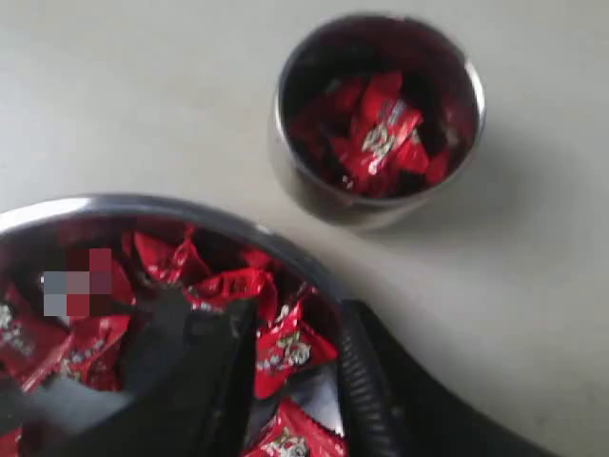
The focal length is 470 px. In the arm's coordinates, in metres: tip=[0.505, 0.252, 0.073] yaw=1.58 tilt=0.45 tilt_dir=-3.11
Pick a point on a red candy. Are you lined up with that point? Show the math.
Red candy: at (292, 435)
Where the gripper would land: (300, 302)
Gap right in the image ≈ -0.001 m
Gap up in the image ≈ -0.053 m
Image right, in the arm's axes = (cos(yaw), sin(yaw)) = (cos(1.58), sin(1.58)) = (-0.009, 1.000)
Image up, in the arm's axes = (-sin(yaw), cos(yaw)) = (-1.000, -0.009)
Move = gap right · image right + gap up · image up = -0.001 · (-0.009, 1.000) + (-0.053) · (-1.000, -0.009) = (0.053, -0.001) m
Target = tip + move = (0.505, 0.252) + (0.053, -0.001) = (0.558, 0.251) m
Distance to move = √(0.053² + (-0.001)²) = 0.053 m
Lined up (within 0.02 m)? 0.053 ≥ 0.02, so no
